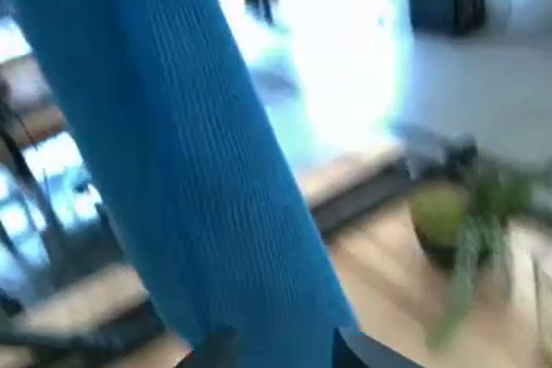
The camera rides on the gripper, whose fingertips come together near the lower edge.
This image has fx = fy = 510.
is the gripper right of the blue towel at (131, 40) Yes
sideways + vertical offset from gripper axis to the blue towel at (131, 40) Left: 3.8cm, then up: 6.2cm
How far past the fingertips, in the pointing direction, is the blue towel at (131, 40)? 3.3cm
